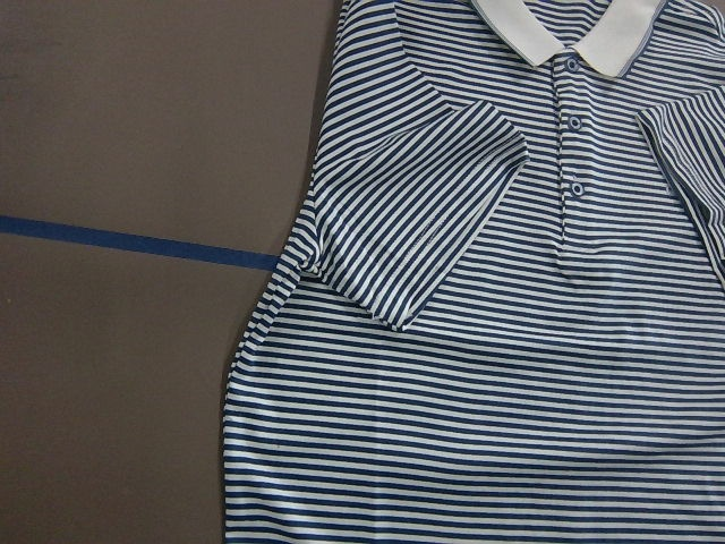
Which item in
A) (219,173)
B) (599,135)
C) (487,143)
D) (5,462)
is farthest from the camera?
(599,135)

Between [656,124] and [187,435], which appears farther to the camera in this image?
[656,124]

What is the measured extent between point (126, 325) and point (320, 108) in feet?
0.612

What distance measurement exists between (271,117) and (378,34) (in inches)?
3.82

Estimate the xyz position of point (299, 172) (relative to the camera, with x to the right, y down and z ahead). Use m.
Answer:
(-0.041, -0.067, 0.344)

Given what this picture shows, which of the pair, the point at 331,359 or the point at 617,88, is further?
the point at 617,88

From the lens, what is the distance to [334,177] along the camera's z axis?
0.340 metres

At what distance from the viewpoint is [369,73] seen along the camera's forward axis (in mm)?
362

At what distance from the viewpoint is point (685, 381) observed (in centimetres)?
35.8

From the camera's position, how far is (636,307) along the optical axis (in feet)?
1.186

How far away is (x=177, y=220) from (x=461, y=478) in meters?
0.233

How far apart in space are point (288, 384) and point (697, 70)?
0.410 meters

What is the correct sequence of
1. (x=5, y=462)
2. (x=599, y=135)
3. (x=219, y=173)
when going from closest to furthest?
(x=5, y=462)
(x=219, y=173)
(x=599, y=135)

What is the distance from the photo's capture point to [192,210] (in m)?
0.326

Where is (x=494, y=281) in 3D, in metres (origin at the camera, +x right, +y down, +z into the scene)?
(0.087, 0.004, 0.348)

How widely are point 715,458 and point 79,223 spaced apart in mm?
432

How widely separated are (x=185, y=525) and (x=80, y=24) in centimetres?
31.4

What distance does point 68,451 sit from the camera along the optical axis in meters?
0.283

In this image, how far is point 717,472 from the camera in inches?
13.70

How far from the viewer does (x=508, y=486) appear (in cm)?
32.2

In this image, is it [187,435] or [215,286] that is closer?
[187,435]

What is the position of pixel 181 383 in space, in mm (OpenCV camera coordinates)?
(-104, 62, 302)

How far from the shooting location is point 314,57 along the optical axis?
14.39 inches
